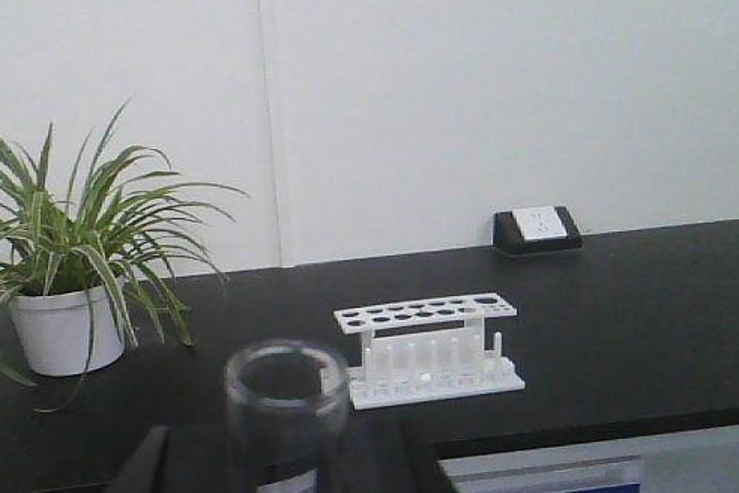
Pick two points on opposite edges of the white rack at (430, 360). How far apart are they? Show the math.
True size: about 12.8 cm
Edge pixels: (423, 300), (435, 398)
Size in pixels = sqrt((435 - 423)^2 + (398 - 300)^2) = 99 px
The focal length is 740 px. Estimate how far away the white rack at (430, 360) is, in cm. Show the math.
Distance = focal length * true size / size in pixels = 740 * 12.8 / 99 = 95.7 cm
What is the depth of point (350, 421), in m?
0.104
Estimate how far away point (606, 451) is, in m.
0.877
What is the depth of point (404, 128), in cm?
146.7
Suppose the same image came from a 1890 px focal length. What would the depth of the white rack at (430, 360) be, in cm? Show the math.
Distance = focal length * true size / size in pixels = 1890 * 12.8 / 99 = 244.4 cm
